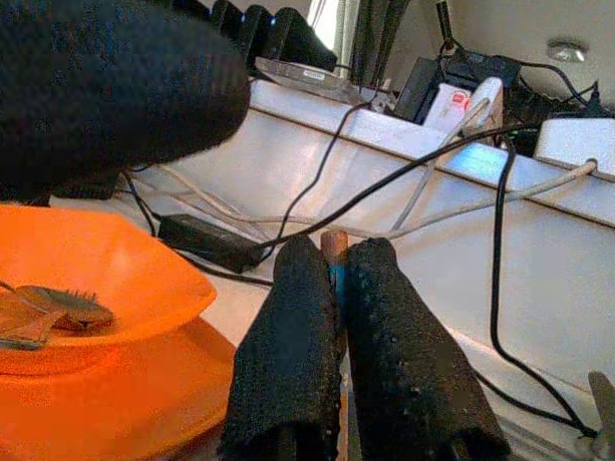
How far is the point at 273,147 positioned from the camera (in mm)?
543

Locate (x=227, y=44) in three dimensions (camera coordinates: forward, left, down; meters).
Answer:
(0.073, 0.015, -0.034)

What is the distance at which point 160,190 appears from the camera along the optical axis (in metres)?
0.611

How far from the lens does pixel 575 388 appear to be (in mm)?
402

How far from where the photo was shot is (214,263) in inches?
19.92

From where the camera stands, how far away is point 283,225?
501 millimetres

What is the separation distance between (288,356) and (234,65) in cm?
5.2

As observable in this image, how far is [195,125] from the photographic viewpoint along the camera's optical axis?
0.240 feet

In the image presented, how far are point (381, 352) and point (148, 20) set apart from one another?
6.5cm

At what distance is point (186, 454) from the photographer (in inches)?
8.61

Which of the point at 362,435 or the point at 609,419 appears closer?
the point at 362,435

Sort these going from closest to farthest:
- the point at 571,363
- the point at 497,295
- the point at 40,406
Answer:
the point at 40,406
the point at 497,295
the point at 571,363

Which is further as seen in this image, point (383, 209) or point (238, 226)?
point (238, 226)

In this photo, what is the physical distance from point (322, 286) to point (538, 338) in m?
0.427

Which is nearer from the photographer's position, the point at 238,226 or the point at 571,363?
the point at 571,363

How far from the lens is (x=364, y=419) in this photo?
6.6 cm

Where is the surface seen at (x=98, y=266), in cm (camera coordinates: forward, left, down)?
(31.5, 16.4, 2.8)

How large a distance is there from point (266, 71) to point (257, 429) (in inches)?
19.20

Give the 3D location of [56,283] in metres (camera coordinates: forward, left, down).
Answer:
(0.299, 0.188, 0.039)

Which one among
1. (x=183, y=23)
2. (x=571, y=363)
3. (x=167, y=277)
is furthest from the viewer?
(x=571, y=363)

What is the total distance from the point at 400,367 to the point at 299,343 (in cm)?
1.6

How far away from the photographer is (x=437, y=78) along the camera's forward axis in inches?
19.64
